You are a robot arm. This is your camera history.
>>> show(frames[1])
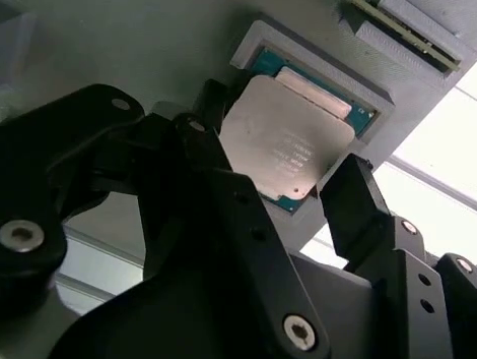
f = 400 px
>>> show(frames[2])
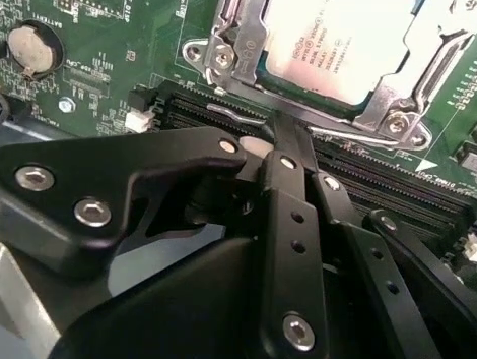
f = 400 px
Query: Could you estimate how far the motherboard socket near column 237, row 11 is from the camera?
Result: Approximately 5.4 inches.
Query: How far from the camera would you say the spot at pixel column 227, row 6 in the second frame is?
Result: That's 5.4 inches.
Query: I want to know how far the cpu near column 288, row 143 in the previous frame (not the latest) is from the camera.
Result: Around 5.7 inches.
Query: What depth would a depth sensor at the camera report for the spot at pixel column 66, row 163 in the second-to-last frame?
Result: The camera is 3.5 inches from the spot at pixel column 66, row 163 in the second-to-last frame.
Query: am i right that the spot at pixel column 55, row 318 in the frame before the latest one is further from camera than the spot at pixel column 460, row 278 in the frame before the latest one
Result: No
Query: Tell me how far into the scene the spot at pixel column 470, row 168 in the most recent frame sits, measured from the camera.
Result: I'd say 5.9 inches.
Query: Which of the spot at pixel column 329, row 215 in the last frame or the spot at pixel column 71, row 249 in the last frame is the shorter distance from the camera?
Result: I'd say the spot at pixel column 71, row 249 in the last frame.
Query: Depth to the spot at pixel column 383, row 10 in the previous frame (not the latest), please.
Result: Estimated at 4.3 inches.
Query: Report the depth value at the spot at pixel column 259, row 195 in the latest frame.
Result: The depth is 4.2 inches.
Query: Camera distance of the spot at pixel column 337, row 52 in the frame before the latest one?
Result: Depth: 5.4 inches.
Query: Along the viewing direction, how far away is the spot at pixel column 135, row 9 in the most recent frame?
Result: 6.0 inches, roughly.
